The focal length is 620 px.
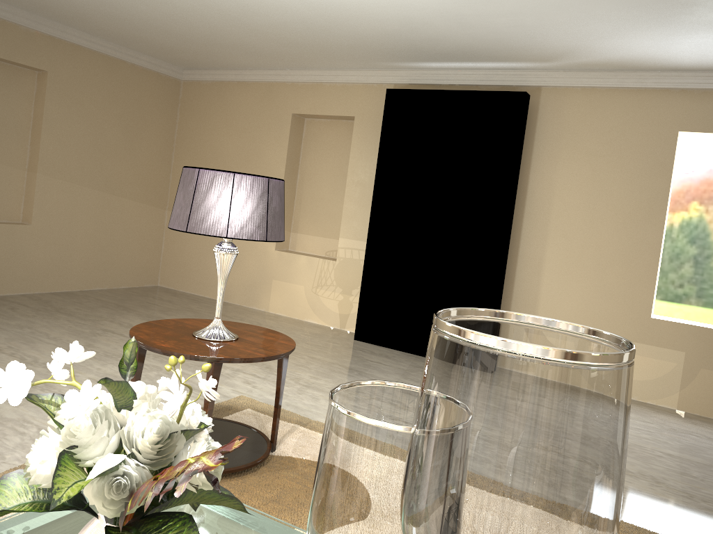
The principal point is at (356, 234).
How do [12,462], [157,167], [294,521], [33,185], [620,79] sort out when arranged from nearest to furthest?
[294,521]
[12,462]
[620,79]
[33,185]
[157,167]

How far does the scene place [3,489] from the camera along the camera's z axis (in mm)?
1136

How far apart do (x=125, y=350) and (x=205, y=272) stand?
5.38 m

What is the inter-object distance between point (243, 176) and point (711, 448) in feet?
10.2

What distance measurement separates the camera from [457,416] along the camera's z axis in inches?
26.1

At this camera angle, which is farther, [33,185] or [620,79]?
[33,185]

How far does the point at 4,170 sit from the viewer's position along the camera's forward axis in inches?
206

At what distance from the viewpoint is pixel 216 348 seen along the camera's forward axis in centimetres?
237

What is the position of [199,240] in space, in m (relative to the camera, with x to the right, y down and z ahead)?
(-1.65, 0.07, 6.47)

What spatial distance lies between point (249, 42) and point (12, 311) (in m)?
2.81

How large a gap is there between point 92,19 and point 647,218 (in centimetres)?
457

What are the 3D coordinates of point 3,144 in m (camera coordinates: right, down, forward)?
(-2.98, -0.76, 5.19)

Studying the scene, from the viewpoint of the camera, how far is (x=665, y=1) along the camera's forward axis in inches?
124

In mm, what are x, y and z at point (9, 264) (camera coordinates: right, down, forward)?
(-2944, 260, 5231)

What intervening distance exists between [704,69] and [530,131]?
4.05 ft

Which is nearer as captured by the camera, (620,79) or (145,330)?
(145,330)

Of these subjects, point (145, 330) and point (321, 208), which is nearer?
point (145, 330)

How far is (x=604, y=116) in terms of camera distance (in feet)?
15.1

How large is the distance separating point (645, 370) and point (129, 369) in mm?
4168

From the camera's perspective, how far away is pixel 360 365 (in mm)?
4416

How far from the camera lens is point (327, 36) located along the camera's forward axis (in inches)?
182

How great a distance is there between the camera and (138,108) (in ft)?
20.3

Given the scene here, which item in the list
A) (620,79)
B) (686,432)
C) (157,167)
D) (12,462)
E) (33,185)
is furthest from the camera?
(157,167)
